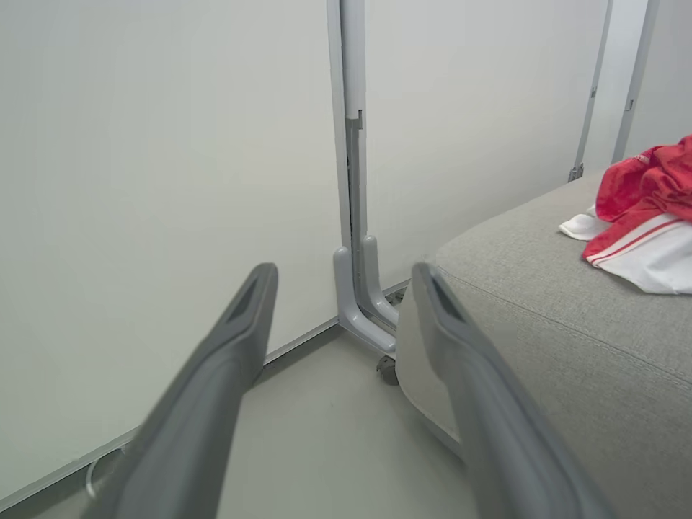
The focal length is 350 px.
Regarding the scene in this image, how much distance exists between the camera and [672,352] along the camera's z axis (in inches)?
11.20

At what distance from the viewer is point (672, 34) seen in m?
0.995

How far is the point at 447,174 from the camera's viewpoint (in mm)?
898

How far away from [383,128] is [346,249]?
0.261 metres

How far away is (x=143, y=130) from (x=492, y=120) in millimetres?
854

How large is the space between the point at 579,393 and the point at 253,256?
501mm

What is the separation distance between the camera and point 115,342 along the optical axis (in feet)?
1.729

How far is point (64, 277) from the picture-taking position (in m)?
0.457

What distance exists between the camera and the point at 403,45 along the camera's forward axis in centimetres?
66.9

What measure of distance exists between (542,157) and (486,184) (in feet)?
1.158

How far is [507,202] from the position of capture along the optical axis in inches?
45.46

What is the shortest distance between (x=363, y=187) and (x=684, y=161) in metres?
0.509

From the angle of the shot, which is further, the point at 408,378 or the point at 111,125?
the point at 408,378

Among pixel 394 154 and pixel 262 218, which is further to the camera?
pixel 394 154

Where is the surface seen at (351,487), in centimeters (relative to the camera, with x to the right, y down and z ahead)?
(0.9, 35.8, 55.8)

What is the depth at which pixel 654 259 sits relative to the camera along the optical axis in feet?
1.089

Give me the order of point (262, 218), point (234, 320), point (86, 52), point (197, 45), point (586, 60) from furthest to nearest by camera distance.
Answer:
point (586, 60), point (262, 218), point (197, 45), point (86, 52), point (234, 320)

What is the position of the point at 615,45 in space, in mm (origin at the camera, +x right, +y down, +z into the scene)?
(942, -748, 1145)

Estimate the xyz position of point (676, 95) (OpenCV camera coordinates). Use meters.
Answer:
(1.061, -0.526, 1.041)

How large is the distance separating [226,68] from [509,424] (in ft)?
1.840

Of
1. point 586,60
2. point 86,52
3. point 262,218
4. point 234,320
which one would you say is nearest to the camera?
point 234,320

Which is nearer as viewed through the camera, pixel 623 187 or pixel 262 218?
pixel 623 187

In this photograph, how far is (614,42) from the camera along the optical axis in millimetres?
1141
